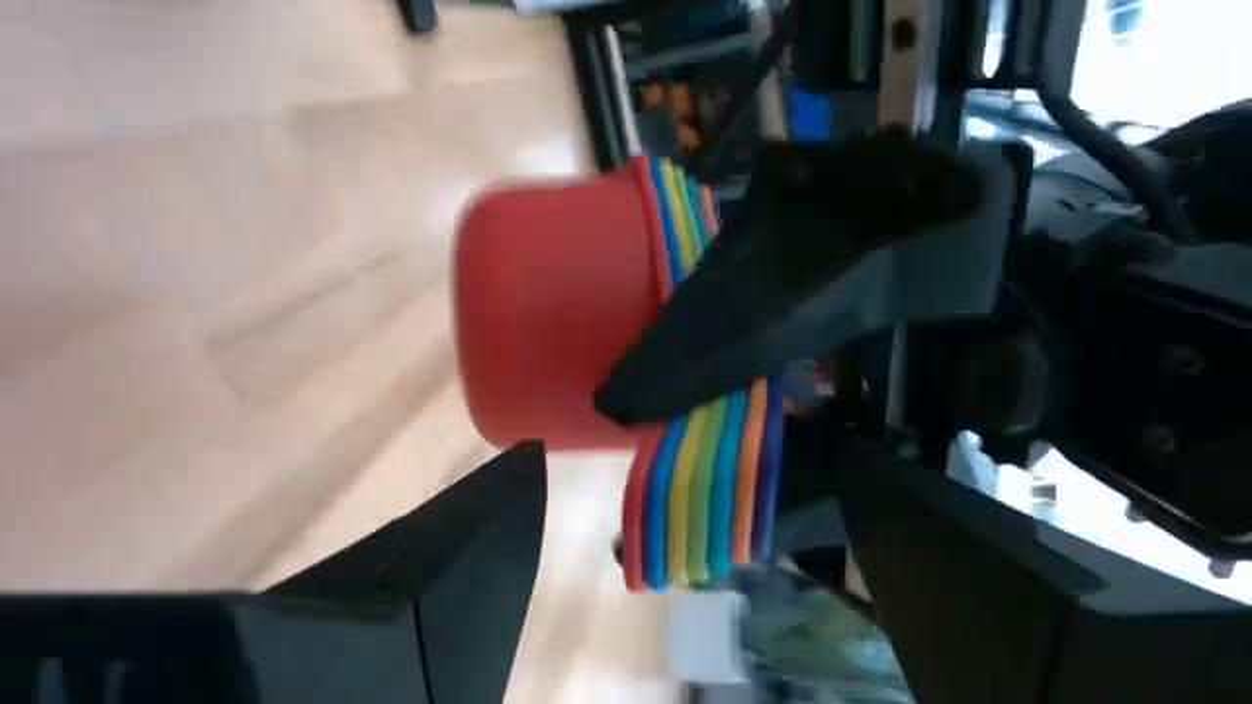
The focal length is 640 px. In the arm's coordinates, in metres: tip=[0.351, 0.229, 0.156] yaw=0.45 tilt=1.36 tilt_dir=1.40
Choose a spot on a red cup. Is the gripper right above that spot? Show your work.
Red cup: pixel (558, 304)
Spot straight below the gripper: (688, 463)
Gap right in the image: about -0.003 m
Gap up in the image: about 0.038 m
Image right, in the arm's axes = (cos(yaw), sin(yaw)) = (cos(0.45), sin(0.45)) = (0.900, 0.435)
Image up, in the arm's axes = (-sin(yaw), cos(yaw)) = (-0.435, 0.900)
Move = gap right * image right + gap up * image up = -0.003 * (0.900, 0.435) + 0.038 * (-0.435, 0.900) = (-0.019, 0.033) m
Goal = tip + move = (0.351, 0.229) + (-0.019, 0.033) = (0.332, 0.262) m
Length of the move = sqrt((-0.019)^2 + 0.033^2) = 0.038 m
Lined up (within 0.02 m)? 0.038 >= 0.02, so no
